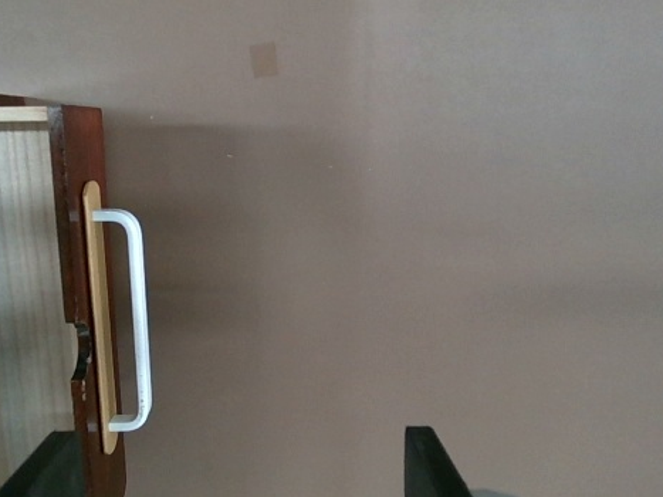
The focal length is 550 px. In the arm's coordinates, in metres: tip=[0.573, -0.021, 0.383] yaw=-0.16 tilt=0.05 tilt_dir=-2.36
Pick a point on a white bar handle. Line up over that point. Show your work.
White bar handle: pixel (137, 314)
Going straight down, the gripper lands at: (276, 208)
Gap right in the picture: about -0.098 m
Gap up in the picture: about -0.052 m
Picture right, in the arm's axes = (cos(yaw), sin(yaw)) = (cos(-0.16), sin(-0.16)) = (0.987, -0.159)
Picture up, in the arm's axes = (-sin(yaw), cos(yaw)) = (0.159, 0.987)
Move = gap right * picture right + gap up * picture up = -0.098 * (0.987, -0.159) + (-0.052) * (0.159, 0.987) = (-0.105, -0.036) m
New position = tip + move = (0.573, -0.021) + (-0.105, -0.036) = (0.468, -0.057) m
Length of the move = sqrt((-0.105)^2 + (-0.036)^2) = 0.111 m
Lined up before the move (within 0.02 m)? 0.111 >= 0.02, so no
